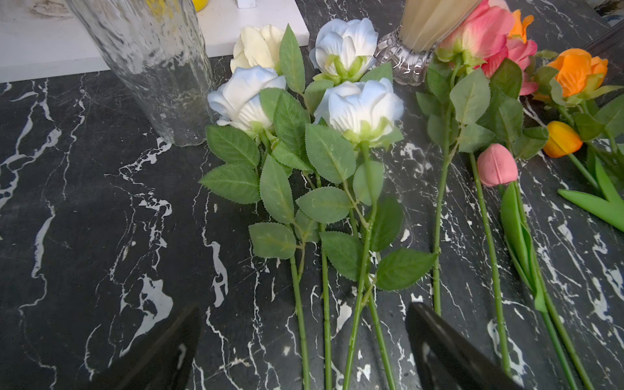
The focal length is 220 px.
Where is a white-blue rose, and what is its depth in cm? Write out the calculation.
Pixel: (360, 109)
Edges: (328, 88), (394, 123)
Size in the image = √((394 - 328)² + (123 - 88)²) = 75 px
True size ≈ 7.0 cm
Depth = focal length × true size / size in the image = 220 × 7.0 / 75 = 20.5 cm
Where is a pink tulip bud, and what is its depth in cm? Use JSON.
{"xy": [497, 165], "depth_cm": 24.2}
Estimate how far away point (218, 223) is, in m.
0.212
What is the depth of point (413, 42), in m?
0.285
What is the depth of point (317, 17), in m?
0.347
